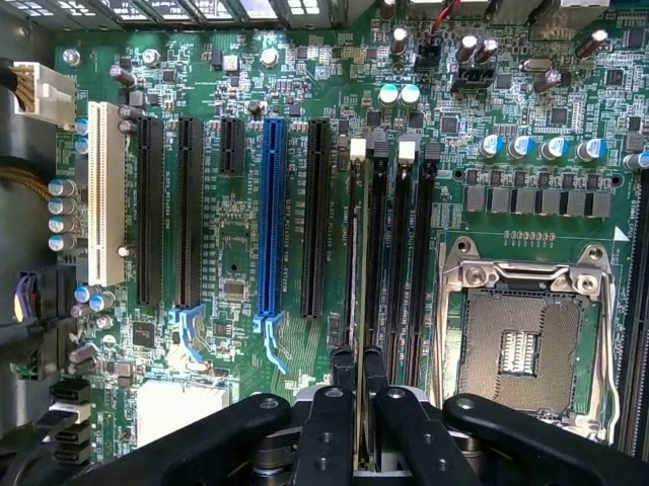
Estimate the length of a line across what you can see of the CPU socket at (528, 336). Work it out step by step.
True size: about 7.6 cm
Edges: (435, 331), (611, 342)
Apparent size = sqrt((611 - 435)^2 + (342 - 331)^2) = 176 px
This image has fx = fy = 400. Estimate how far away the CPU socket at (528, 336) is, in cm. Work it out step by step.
Depth = focal length * true size / apparent size = 400 * 7.6 / 176 = 17.3 cm
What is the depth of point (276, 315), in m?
0.189
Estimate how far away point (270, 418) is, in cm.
9.6
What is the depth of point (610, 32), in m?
0.167
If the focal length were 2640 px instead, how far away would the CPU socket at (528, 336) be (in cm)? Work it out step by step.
Depth = focal length * true size / apparent size = 2640 * 7.6 / 176 = 114.0 cm
